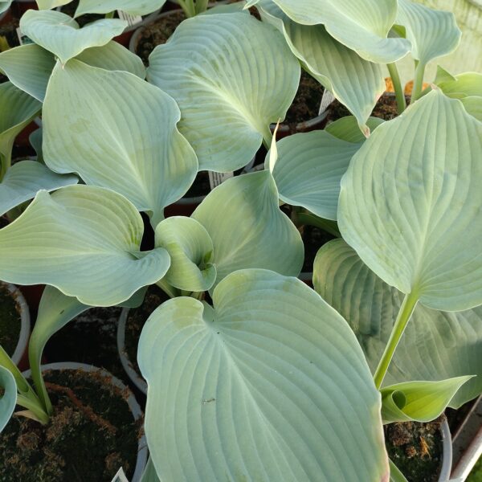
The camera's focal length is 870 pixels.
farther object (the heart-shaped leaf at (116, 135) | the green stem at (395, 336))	The heart-shaped leaf.
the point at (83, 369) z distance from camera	89 cm.
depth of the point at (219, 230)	84 cm.
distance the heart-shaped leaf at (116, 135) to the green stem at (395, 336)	34 cm.
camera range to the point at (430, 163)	79 cm.
